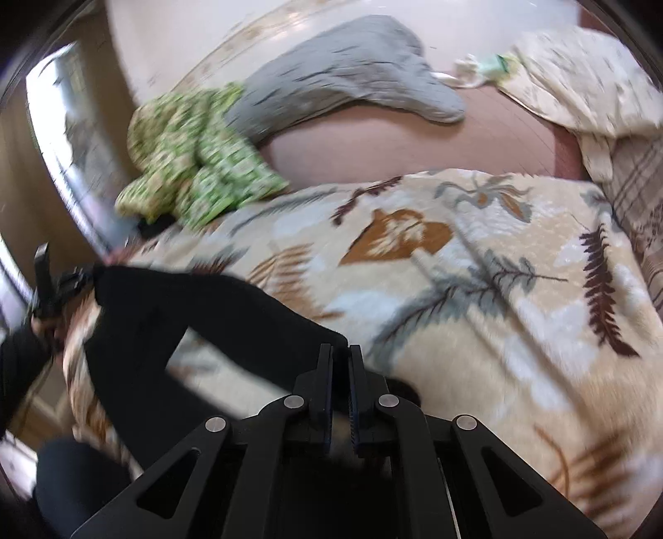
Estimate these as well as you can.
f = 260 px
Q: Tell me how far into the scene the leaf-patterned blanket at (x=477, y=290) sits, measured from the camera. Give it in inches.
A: 8.1 inches.
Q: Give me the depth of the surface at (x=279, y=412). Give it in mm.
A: 71 millimetres.
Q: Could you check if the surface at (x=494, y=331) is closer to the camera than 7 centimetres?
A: No.
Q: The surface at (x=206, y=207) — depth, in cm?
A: 51.8 centimetres.
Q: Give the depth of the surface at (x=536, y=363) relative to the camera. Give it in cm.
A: 13.7 centimetres.
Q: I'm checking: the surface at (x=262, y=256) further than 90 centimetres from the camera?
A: No.
